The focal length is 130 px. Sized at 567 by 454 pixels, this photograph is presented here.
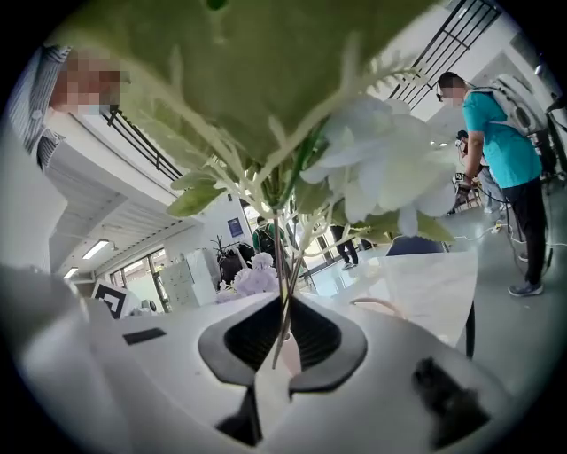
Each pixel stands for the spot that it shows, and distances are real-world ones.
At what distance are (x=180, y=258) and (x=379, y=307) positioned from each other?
12.620 feet

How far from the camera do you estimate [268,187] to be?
8.9cm

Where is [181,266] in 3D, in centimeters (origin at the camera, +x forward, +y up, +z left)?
(269.3, -96.9, 250.5)

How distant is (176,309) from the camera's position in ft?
8.046

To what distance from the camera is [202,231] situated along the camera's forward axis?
330.8 centimetres

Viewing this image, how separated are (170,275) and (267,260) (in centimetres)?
377.5

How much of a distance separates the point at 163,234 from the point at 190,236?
37.97 inches

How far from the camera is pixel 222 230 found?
134.77 inches

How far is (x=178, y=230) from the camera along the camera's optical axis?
10.465 ft

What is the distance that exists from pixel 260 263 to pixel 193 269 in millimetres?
3324

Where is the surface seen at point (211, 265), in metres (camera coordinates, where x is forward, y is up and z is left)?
(2.947, -0.952, 1.784)

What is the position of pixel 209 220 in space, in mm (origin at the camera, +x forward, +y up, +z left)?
(3421, 169, 2084)

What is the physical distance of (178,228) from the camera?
319.9 cm

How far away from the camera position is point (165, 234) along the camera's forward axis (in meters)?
3.108

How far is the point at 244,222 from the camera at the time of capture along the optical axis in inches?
140.62

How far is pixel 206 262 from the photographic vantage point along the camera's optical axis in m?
2.817
